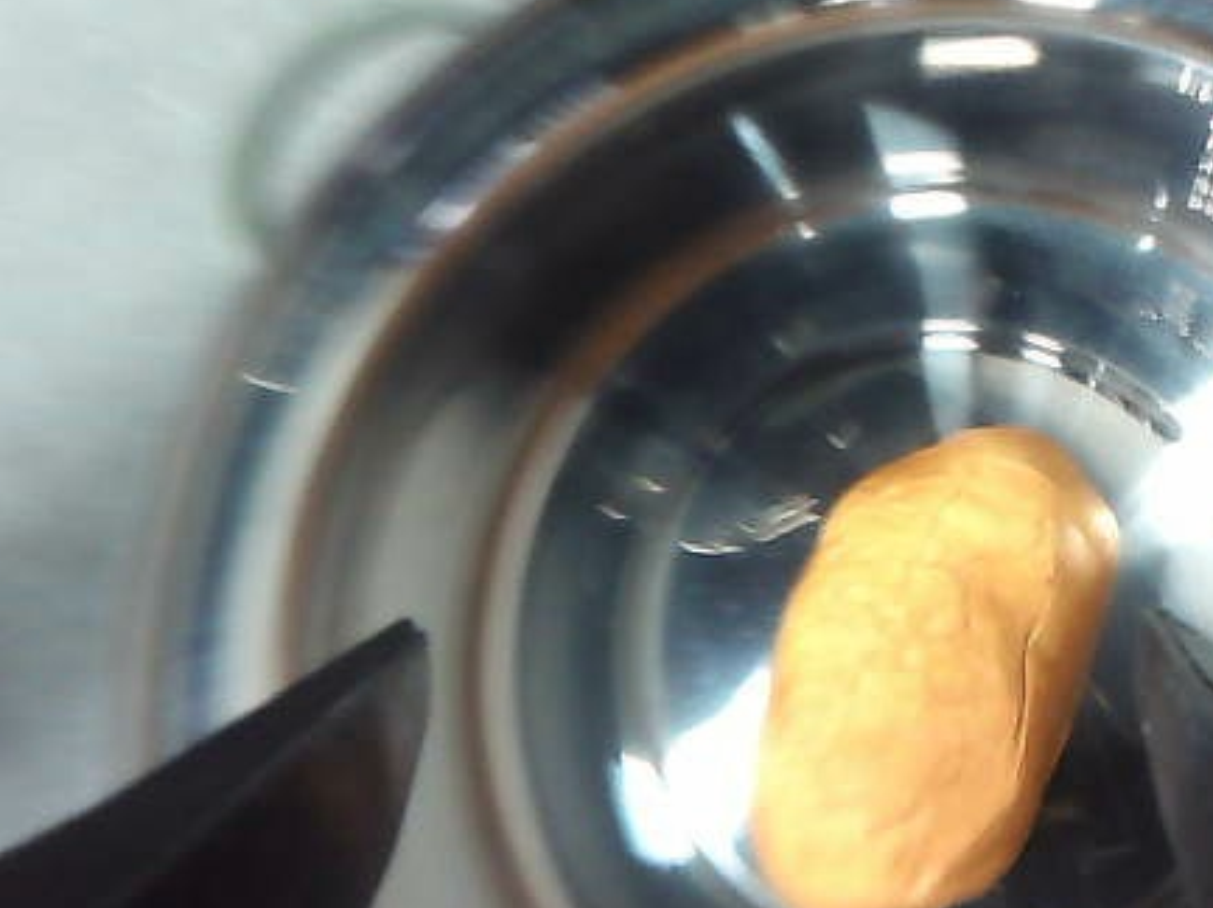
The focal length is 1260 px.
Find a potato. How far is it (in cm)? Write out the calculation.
Position in the image: (942, 617)
Edge pixels: (776, 639), (1072, 717)
Apparent span = sqrt((1072 - 776)**2 + (717 - 639)**2) = 306 px
Real span ~ 4.9 cm
Distance = focal length * real span / apparent span = 1260 * 4.9 / 306 = 20.2 cm
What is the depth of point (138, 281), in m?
0.36
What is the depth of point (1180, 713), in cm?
11.4
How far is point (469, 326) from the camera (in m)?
0.24
